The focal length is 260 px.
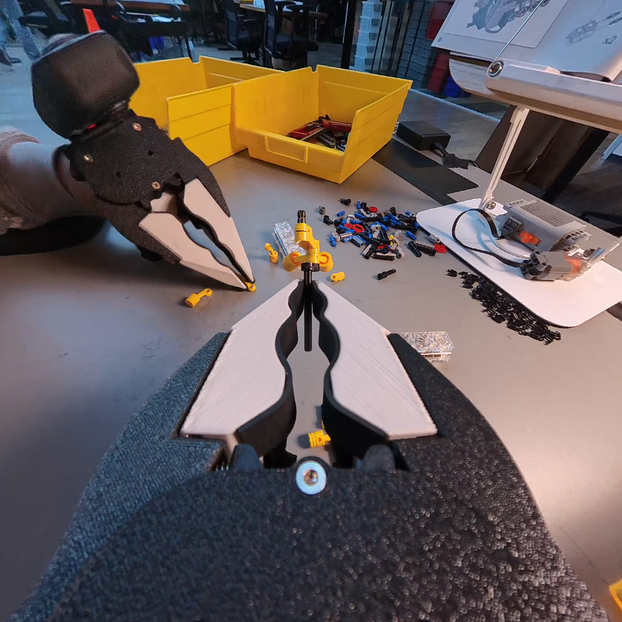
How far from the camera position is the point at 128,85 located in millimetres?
139

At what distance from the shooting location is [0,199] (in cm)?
23.6

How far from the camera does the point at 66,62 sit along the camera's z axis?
0.400ft

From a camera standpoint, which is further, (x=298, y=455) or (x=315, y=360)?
(x=315, y=360)

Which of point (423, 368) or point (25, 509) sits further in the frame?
point (25, 509)

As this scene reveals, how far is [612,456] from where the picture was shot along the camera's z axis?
0.18 metres

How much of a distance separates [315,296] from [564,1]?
33.0 cm

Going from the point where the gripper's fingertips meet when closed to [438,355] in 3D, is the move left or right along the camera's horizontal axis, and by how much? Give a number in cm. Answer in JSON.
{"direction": "right", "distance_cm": 10.6}

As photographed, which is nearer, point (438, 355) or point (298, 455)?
point (298, 455)

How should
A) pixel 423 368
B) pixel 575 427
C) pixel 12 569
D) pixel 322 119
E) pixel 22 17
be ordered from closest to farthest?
1. pixel 423 368
2. pixel 12 569
3. pixel 575 427
4. pixel 322 119
5. pixel 22 17

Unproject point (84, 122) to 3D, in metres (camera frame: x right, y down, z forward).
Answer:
(-0.128, -0.106, 0.147)

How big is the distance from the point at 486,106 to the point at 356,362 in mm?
5256

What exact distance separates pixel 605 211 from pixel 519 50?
2471mm

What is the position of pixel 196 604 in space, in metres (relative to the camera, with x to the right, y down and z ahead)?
(-0.016, 0.042, 0.038)

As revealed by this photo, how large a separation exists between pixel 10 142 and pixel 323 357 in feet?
1.09

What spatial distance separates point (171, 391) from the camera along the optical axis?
0.07 meters

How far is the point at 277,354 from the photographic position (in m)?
0.09

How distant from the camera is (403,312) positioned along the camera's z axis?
0.26 metres

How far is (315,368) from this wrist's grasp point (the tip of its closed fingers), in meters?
0.09

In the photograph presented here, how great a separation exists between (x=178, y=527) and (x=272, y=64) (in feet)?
14.19

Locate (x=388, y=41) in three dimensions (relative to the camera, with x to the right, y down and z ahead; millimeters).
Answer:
(1302, -4516, 4380)

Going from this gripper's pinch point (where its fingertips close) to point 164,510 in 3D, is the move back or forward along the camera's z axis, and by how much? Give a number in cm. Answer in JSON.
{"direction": "back", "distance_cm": 10.6}

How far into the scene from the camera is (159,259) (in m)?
0.28

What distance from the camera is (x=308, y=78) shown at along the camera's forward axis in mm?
546

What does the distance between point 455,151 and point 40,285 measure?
3.10m

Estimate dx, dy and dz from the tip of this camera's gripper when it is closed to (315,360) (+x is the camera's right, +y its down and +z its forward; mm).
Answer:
(3, 56, 67)

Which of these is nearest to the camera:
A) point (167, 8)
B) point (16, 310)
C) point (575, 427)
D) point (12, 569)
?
point (12, 569)
